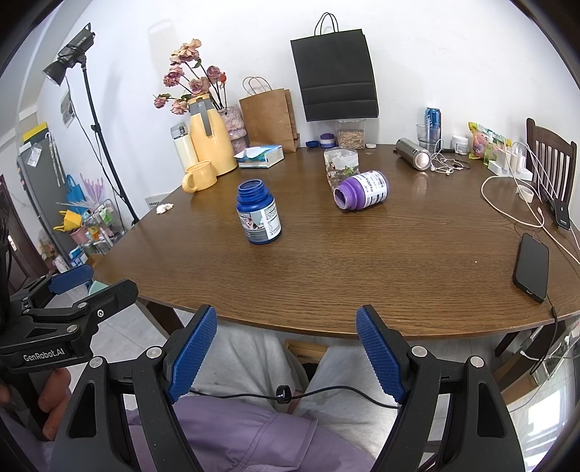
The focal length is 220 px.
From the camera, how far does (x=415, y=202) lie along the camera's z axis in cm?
39.8

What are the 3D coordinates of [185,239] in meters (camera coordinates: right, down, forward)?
(-0.217, -0.013, 0.444)

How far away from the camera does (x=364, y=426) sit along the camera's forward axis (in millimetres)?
207

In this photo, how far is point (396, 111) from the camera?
671 mm

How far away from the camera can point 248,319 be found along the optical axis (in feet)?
0.864

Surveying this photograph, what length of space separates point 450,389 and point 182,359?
0.105 metres

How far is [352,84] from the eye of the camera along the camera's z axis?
55.5 cm

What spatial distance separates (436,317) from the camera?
0.682ft

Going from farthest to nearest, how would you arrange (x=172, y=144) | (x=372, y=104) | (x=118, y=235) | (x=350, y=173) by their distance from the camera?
(x=118, y=235)
(x=172, y=144)
(x=372, y=104)
(x=350, y=173)

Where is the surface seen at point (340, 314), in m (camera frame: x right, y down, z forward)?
(0.062, 0.079, 0.245)

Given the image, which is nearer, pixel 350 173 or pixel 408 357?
pixel 408 357

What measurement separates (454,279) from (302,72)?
0.735 metres

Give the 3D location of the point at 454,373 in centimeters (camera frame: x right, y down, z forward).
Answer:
(6.5, 4.9, 5.7)

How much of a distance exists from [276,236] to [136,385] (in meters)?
0.335

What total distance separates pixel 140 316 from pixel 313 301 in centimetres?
159.4

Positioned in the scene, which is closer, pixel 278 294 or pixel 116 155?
pixel 278 294

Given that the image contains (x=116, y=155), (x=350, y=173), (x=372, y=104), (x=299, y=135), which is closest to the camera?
(x=350, y=173)

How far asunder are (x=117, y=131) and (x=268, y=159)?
1239mm

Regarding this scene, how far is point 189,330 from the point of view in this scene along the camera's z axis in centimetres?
8.6

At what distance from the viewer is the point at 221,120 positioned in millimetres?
675

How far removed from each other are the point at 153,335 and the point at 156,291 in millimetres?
1175

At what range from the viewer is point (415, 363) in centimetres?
6.4

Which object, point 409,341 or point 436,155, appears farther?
point 436,155
